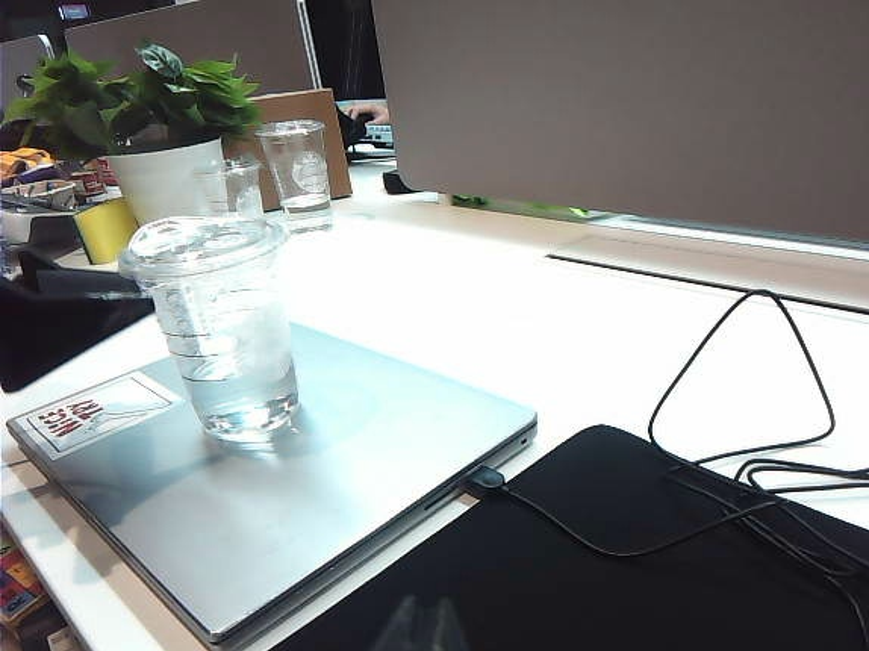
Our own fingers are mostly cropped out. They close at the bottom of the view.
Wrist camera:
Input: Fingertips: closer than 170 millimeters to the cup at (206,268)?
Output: No.
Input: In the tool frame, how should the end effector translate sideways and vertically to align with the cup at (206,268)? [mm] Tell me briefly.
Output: Shift 154 millimeters to the left and 73 millimeters down.
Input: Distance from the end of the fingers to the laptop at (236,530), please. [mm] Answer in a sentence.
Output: The laptop at (236,530) is located 303 millimeters from the end effector's fingertips.
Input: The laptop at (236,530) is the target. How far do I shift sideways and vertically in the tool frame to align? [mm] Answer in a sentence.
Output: Move the gripper 131 millimeters to the left and 186 millimeters down.
